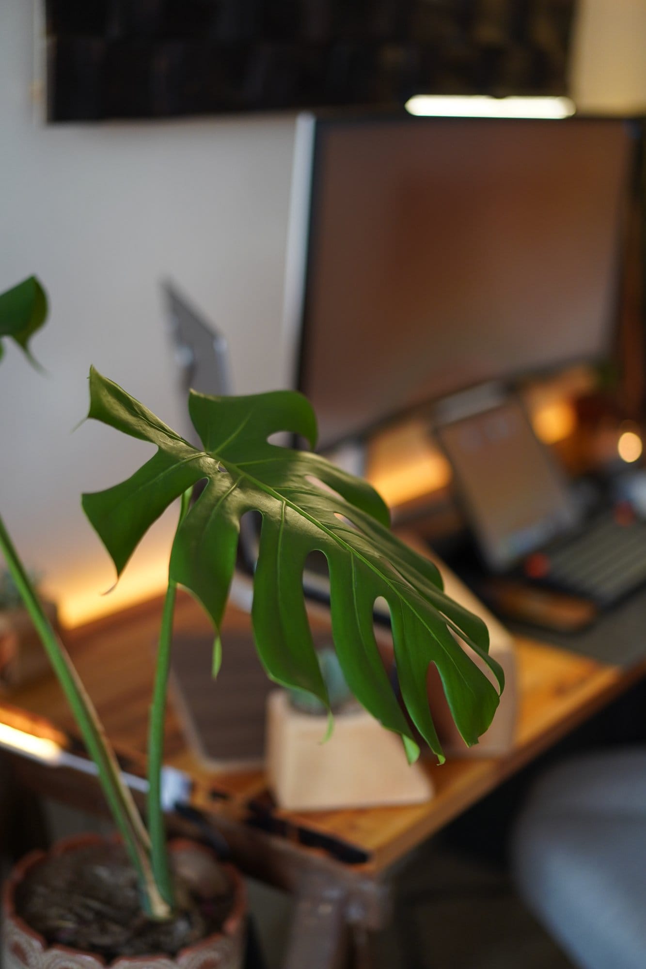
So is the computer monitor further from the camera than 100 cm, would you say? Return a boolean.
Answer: True
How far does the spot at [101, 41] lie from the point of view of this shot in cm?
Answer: 186 cm
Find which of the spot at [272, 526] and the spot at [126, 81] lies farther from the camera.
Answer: The spot at [126, 81]
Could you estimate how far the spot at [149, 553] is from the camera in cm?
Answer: 218 cm
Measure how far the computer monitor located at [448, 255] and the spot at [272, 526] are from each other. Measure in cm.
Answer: 98 cm
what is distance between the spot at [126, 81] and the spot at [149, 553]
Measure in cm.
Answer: 63 cm
